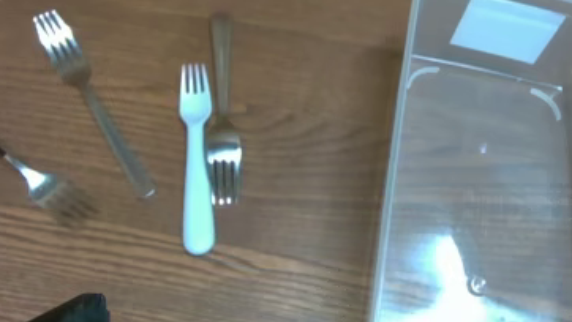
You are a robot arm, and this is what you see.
Measure the straight-line distance from pixel [253, 199] to pixel [229, 104].
(A) 44 millimeters
(B) 88 millimeters
B
Let me know the depth of pixel [229, 104].
(A) 269 millimeters
(B) 439 millimeters
(C) 165 millimeters
(D) 101 millimeters
B
Checking: how far is pixel [253, 37] from pixel [541, 56]?
(A) 560 millimeters
(B) 121 millimeters
(C) 261 millimeters
C
Based on this photo, what's the distance between pixel [154, 134] and pixel [160, 166]?
(A) 14 millimeters
(B) 7 millimeters
(C) 3 millimeters
(D) 29 millimeters
D
What is the distance between the camera and pixel [547, 134]?
(A) 775 millimeters
(B) 244 millimeters
(C) 435 millimeters
(D) 137 millimeters
C
What's the depth of pixel [541, 56] in this frame?
(A) 429 millimeters
(B) 259 millimeters
A
Has pixel [253, 37] got more than 1000 millimeters of space between it and the camera?
(A) No
(B) Yes
A
what depth is pixel [253, 199] at
(A) 839 millimeters
(B) 402 millimeters
B
